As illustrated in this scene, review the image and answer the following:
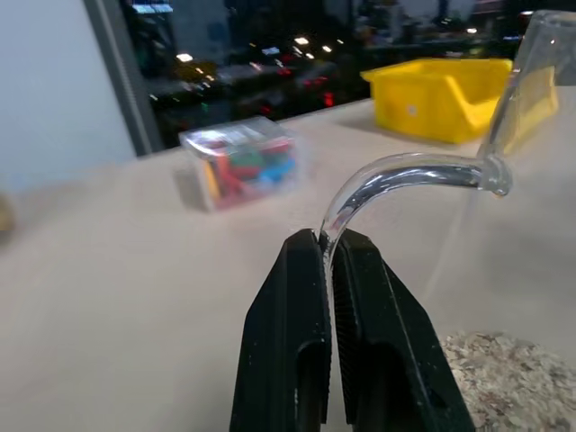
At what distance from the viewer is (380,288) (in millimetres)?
68

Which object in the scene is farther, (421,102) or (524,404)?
(421,102)

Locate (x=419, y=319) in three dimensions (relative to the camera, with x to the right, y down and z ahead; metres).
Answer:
(0.024, 0.018, 0.064)

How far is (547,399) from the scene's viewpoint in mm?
132

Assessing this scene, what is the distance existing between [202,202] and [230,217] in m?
0.047

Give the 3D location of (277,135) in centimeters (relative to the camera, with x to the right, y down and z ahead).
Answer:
(-1.1, -7.9, 34.1)

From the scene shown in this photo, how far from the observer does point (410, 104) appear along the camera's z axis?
421 millimetres

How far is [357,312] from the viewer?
0.063m

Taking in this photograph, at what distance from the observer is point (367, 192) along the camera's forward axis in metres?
0.081

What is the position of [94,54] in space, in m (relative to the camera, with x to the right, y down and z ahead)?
(-0.333, -0.281, 0.601)

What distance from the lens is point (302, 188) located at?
0.339 meters

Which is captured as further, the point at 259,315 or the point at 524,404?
the point at 524,404

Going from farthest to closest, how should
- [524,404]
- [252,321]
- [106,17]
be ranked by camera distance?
1. [106,17]
2. [524,404]
3. [252,321]

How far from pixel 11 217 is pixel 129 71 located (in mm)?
374

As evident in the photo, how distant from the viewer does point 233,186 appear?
317mm

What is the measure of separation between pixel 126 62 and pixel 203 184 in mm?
451

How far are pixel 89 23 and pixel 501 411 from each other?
0.734 metres

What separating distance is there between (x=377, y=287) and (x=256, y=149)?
27.1 centimetres

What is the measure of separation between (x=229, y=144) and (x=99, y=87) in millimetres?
431

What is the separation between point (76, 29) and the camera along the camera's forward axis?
0.579 m

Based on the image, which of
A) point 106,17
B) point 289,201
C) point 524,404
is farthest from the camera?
point 106,17

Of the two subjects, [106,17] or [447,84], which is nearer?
[447,84]

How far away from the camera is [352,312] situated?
65mm
